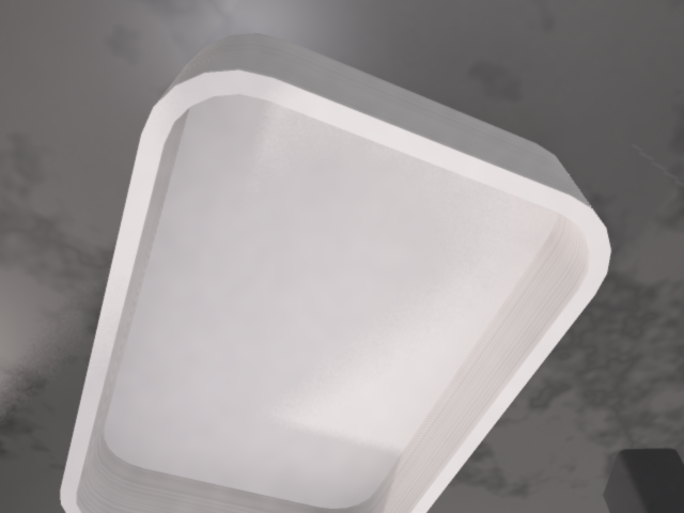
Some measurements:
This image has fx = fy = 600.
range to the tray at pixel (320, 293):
0.145m
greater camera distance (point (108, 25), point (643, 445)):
Point (643, 445)
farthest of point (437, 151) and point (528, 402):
Point (528, 402)
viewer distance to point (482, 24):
0.113m
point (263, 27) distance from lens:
0.114m
